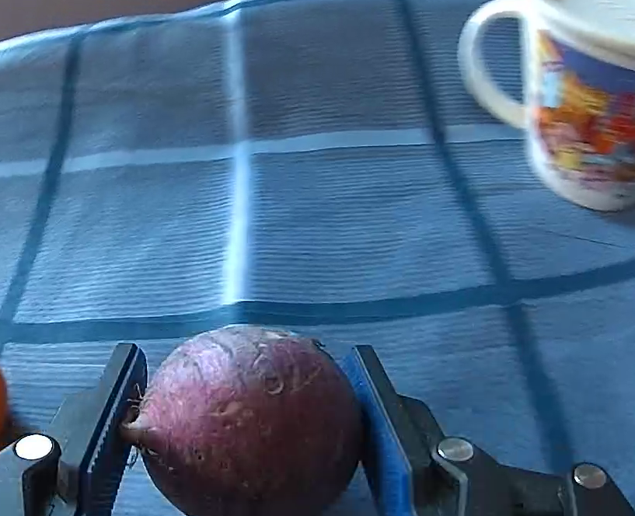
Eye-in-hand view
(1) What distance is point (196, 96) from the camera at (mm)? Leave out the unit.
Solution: 245
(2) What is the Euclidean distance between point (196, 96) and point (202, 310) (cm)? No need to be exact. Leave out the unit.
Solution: 13
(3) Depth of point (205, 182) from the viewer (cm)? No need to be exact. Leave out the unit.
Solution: 22
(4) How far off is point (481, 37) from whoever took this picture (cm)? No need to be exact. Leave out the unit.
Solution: 21
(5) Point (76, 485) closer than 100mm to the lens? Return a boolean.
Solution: True
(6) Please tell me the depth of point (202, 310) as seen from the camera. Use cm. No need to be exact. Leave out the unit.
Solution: 17
